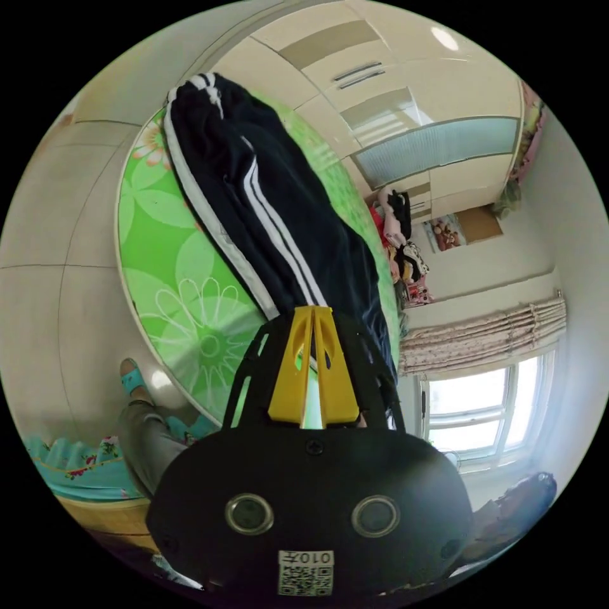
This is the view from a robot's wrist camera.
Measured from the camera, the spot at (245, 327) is 18.5 cm away.
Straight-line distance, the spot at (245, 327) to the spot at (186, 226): 12.2 cm.
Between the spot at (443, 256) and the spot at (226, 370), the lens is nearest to the spot at (226, 370).
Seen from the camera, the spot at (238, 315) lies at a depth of 18.0 cm.
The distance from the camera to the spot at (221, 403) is 14.4 cm.
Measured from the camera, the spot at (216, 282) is 16.4 cm away.
